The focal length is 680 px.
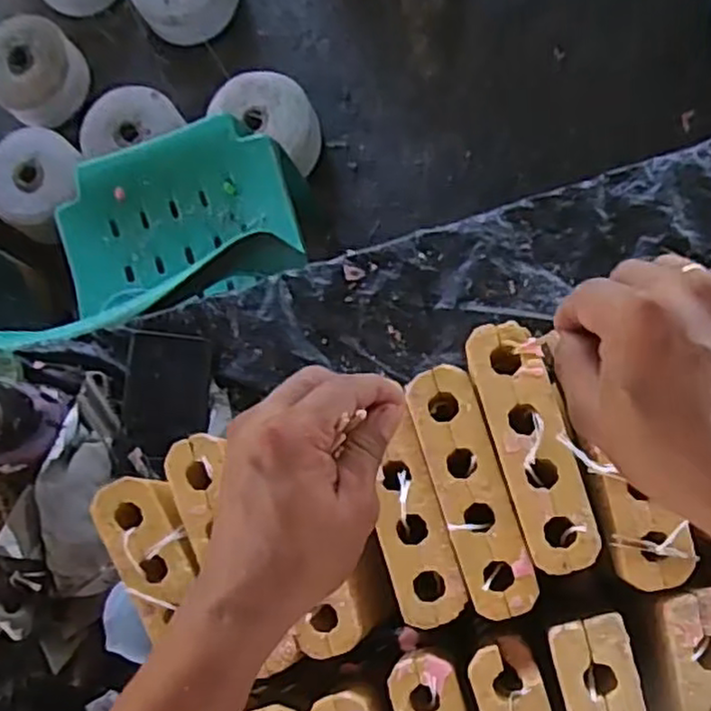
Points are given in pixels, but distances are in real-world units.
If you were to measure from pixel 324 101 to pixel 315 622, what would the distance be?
1.310 m

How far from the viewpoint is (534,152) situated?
4.781 feet

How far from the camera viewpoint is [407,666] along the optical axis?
0.393 m

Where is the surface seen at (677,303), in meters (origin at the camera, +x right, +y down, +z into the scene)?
(0.133, -0.019, 0.274)

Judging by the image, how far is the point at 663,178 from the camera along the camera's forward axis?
2.058 feet

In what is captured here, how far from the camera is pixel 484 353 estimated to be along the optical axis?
0.429m

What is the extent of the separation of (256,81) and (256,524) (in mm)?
1295

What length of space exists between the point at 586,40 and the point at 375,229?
0.546 meters

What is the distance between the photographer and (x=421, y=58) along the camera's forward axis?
1540 mm

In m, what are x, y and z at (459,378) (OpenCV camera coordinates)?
(0.069, 0.019, 0.427)

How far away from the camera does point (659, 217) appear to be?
62.0 cm

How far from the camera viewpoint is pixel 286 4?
1.623 metres

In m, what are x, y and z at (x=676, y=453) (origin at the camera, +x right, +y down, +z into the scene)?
(0.133, 0.041, 0.262)

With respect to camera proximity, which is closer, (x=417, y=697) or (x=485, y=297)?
(x=417, y=697)

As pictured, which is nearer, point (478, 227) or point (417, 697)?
point (417, 697)

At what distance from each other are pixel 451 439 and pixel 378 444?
3.50 inches

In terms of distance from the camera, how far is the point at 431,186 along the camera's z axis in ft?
4.809

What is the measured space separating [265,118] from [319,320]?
885mm

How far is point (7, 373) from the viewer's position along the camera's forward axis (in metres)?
0.692

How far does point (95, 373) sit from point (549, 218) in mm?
450
